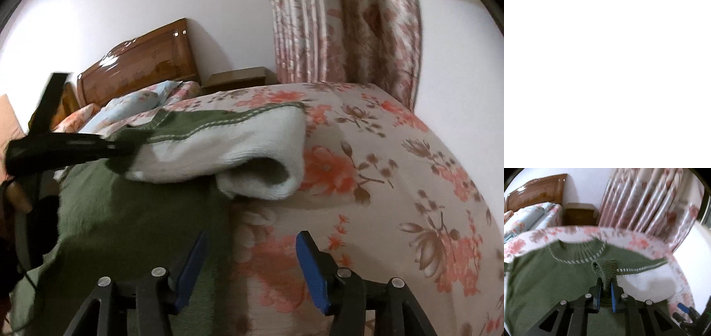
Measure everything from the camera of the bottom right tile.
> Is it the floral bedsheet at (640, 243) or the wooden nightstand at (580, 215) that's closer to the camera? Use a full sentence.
Of the floral bedsheet at (640, 243) and the wooden nightstand at (580, 215), nearest the camera position is the floral bedsheet.
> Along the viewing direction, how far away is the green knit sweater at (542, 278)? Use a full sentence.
The camera's distance to the green knit sweater at (542, 278) comes out to 4.6 inches.
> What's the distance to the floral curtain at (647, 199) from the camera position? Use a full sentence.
The range from the camera to the floral curtain at (647, 199) is 17.2 inches.
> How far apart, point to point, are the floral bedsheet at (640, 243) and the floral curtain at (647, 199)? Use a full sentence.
The direct distance between the floral bedsheet at (640, 243) and the floral curtain at (647, 199) works out to 15.0 inches.
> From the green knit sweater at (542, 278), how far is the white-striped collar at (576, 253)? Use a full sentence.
The distance of the green knit sweater at (542, 278) from the white-striped collar at (576, 253) is about 4.0 inches.
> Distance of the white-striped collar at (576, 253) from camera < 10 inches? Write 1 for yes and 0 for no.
1
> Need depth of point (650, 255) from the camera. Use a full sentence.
Along the camera's viewing axis, point (650, 255) is 11.2 inches out.
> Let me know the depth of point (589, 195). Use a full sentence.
In this image, the depth of point (589, 195) is roughly 47.4 inches.
